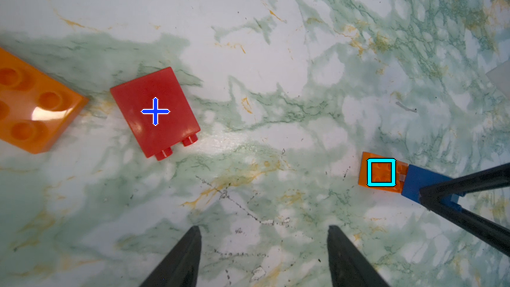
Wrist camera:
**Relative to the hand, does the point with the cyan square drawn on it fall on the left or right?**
Right.

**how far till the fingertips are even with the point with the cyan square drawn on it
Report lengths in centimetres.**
9.5 centimeters.

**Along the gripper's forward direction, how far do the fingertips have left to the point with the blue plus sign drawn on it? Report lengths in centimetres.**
3.8 centimeters.

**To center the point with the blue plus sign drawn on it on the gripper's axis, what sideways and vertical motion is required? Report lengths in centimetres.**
5.8 centimeters to the left and 4.5 centimeters up.

